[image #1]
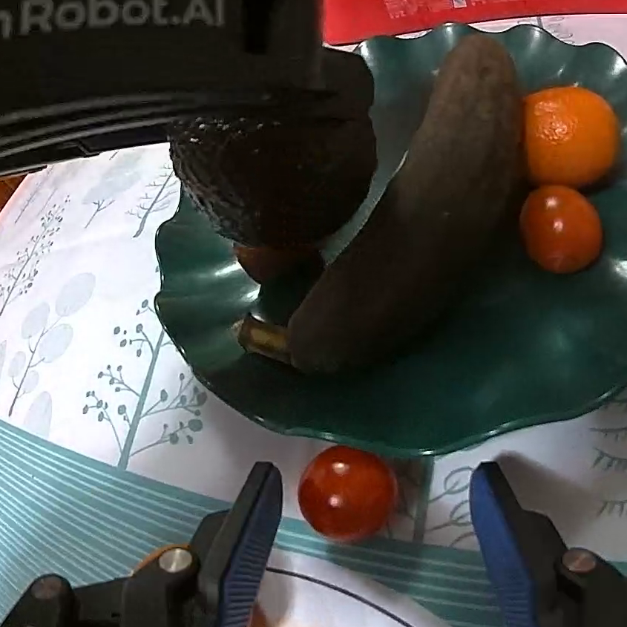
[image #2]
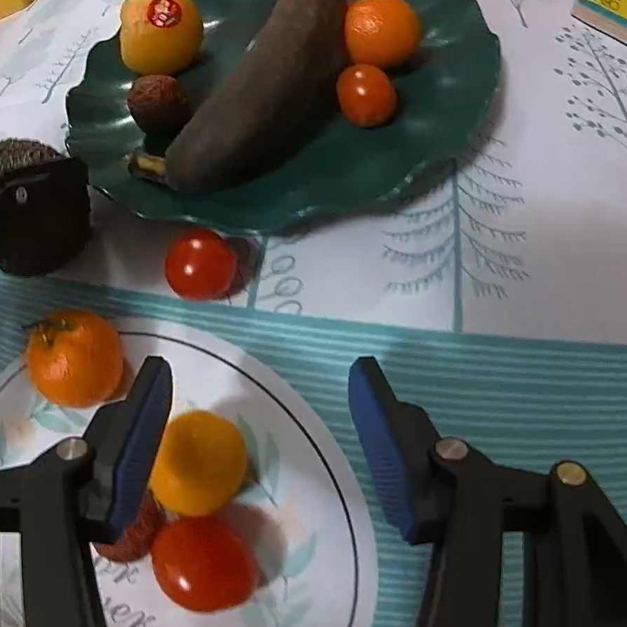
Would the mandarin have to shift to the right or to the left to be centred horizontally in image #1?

Left

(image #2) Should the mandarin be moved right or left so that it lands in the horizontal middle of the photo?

Right

